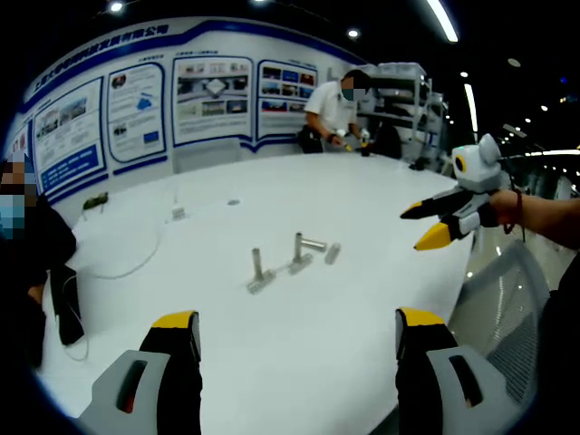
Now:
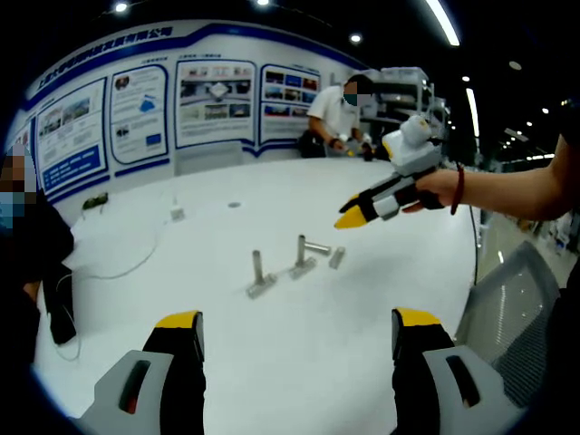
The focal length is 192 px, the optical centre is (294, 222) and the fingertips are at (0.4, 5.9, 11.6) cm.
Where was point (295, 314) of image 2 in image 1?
[293, 308]
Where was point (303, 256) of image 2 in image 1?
[300, 252]
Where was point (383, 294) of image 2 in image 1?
[379, 289]
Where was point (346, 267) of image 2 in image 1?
[342, 263]
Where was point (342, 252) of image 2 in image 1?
[337, 248]
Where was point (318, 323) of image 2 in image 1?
[315, 317]
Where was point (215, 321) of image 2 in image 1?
[216, 318]
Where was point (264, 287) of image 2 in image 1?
[263, 283]
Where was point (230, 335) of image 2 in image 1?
[232, 329]
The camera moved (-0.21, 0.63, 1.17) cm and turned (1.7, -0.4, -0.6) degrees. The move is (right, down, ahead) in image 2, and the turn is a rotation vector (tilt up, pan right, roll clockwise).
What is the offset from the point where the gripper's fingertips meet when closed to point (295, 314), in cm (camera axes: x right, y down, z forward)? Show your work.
Match in image 1: (293, 308)
Lens distortion: small
Without the rotation = (293, 308) rotated by (-1.7, 0.4, 0.6) degrees = (293, 315)
Disparity in x = 293 - 295 = -2 px, too small to triangulate
Estimated depth ≈ 23.8 cm
Right of the camera ≈ 0.2 cm
Down from the camera ≈ 12.4 cm
Offset = (right, down, depth) - fingertips = (0.2, 12.4, 23.8) - (0.4, 5.9, 11.6) = (-0.2, 6.5, 12.2) cm
Between the fingers? no
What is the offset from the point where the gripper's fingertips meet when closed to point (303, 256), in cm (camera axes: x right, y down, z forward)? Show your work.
Match in image 1: (300, 252)
Lens distortion: small
Without the rotation = (300, 252) rotated by (-1.7, 0.4, 0.6) degrees = (301, 258)
Disparity in x = 301 - 303 = -2 px, too small to triangulate
Estimated depth ≈ 31.8 cm
Right of the camera = (x - centre x) * depth / focal length = (303 - 294) * 31.8 / 192 = 1.5 cm
Down from the camera = (y - centre y) * depth / focal length = (256 - 222) * 31.8 / 192 = 5.6 cm
Offset = (right, down, depth) - fingertips = (1.5, 5.6, 31.8) - (0.4, 5.9, 11.6) = (1.1, -0.3, 20.2) cm
Between the fingers? no
